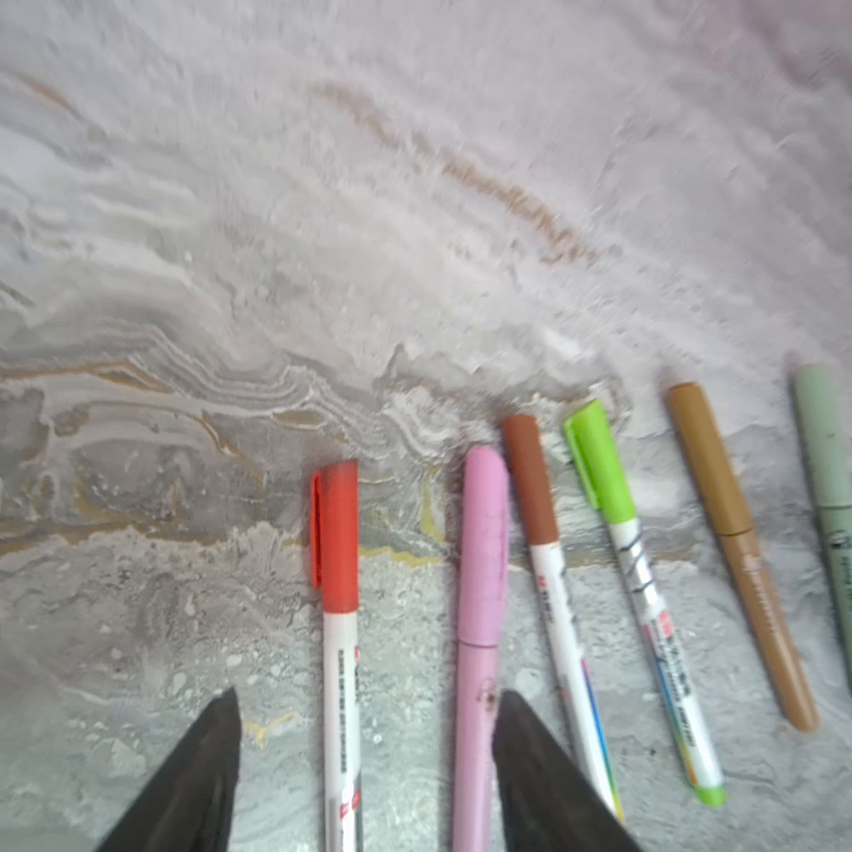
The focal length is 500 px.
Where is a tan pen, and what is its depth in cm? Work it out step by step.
Position in the image: (691, 411)
Edge pixels: (679, 384), (811, 730)
Size in pixels = √((811 − 679)² + (730 − 384)²) = 370 px
Physical size ≈ 13.7 cm
Depth = focal length × physical size ÷ size in pixels = 500 × 13.7 ÷ 370 = 18.5 cm
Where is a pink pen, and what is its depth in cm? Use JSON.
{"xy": [484, 496], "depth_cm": 16.1}
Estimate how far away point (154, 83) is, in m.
0.156
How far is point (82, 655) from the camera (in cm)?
13.3
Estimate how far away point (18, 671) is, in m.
0.128
